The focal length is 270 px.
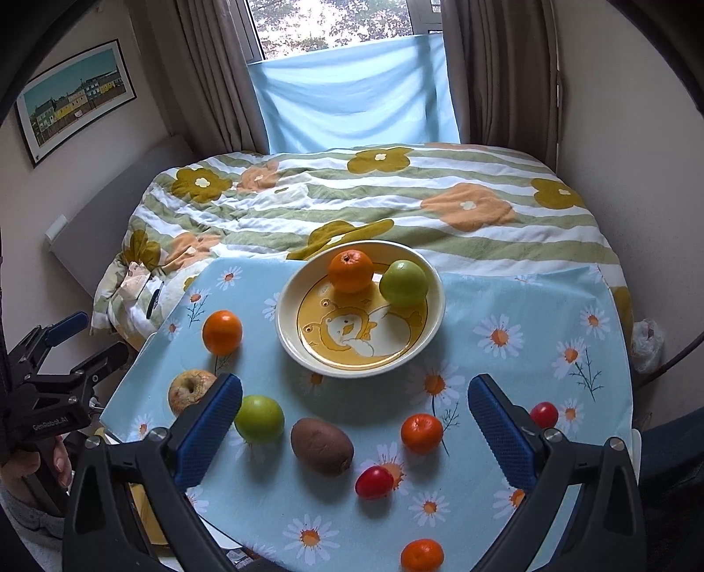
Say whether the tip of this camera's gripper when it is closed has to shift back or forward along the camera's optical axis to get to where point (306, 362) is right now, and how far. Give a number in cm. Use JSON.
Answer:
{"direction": "forward", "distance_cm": 14.0}

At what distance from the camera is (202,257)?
2.773 feet

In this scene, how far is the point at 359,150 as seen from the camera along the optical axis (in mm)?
1113

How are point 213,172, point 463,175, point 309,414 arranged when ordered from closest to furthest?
point 309,414 < point 463,175 < point 213,172

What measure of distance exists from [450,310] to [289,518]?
29.8 cm

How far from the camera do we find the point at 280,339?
293mm

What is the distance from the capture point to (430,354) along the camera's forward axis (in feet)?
0.937

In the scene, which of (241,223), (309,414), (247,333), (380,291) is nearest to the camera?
(309,414)

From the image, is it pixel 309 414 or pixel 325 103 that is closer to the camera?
pixel 309 414

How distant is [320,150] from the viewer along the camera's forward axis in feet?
4.786

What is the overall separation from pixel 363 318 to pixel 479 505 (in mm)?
248

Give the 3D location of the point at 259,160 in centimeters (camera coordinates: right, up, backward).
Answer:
(-51.9, 77.9, -129.2)

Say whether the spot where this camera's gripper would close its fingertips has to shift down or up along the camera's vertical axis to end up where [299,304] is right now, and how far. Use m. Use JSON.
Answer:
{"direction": "up", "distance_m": 0.032}

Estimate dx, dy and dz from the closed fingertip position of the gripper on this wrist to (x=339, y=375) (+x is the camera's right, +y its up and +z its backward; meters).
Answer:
(-0.014, -0.035, -0.123)

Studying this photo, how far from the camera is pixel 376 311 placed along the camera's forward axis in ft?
1.081

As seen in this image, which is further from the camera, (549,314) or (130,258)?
(130,258)

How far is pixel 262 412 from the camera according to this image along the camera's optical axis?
23.3 cm

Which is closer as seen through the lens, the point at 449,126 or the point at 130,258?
the point at 130,258

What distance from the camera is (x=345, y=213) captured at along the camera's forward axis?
82.7cm

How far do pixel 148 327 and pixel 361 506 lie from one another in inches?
34.22

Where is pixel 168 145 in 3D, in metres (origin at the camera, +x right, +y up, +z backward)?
(-1.115, 0.937, -1.148)

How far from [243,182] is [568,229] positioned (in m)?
1.345

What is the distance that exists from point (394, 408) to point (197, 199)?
122.7 centimetres

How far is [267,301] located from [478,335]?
293 millimetres

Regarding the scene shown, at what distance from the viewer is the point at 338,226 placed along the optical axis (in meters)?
0.781

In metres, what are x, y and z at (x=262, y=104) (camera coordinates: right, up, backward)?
(-0.547, 1.183, -1.250)

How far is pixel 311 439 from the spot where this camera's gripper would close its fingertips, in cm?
12.9
